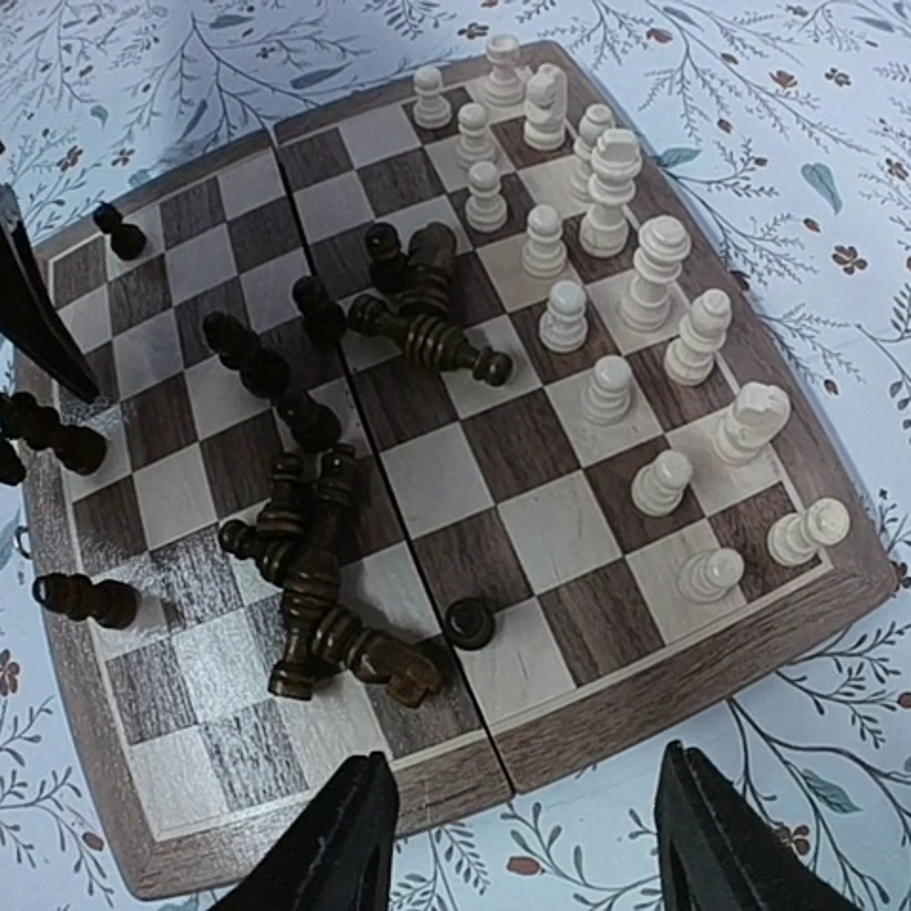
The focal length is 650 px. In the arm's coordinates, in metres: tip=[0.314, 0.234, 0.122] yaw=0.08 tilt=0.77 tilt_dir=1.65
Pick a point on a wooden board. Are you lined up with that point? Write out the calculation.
Wooden board: pixel (496, 494)
Going straight down, the gripper lands at: (523, 730)
Gap right in the picture: about -0.007 m
Gap up in the picture: about 0.072 m
Picture right, in the arm's axes = (cos(yaw), sin(yaw)) = (cos(0.08), sin(0.08)) = (0.997, 0.080)
Picture up, in the arm's axes = (-sin(yaw), cos(yaw)) = (-0.080, 0.997)
Move = gap right * picture right + gap up * picture up = -0.007 * (0.997, 0.080) + 0.072 * (-0.080, 0.997) = (-0.013, 0.071) m
New position = tip + move = (0.314, 0.234) + (-0.013, 0.071) = (0.301, 0.305) m
Length of the move = sqrt((-0.013)^2 + 0.071^2) = 0.072 m
Lined up (within 0.02 m)? 0.072 >= 0.02, so no
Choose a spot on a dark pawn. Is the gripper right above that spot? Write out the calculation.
Dark pawn: pixel (128, 241)
Going straight down, the gripper lands at: (523, 730)
Gap right in the picture: about -0.162 m
Gap up in the picture: about 0.180 m
Picture right, in the arm's axes = (cos(yaw), sin(yaw)) = (cos(0.08), sin(0.08)) = (0.997, 0.080)
Picture up, in the arm's axes = (-sin(yaw), cos(yaw)) = (-0.080, 0.997)
Move = gap right * picture right + gap up * picture up = -0.162 * (0.997, 0.080) + 0.180 * (-0.080, 0.997) = (-0.176, 0.166) m
New position = tip + move = (0.314, 0.234) + (-0.176, 0.166) = (0.138, 0.400) m
Length of the move = sqrt((-0.176)^2 + 0.166^2) = 0.242 m
Lined up (within 0.02 m)? 0.242 >= 0.02, so no
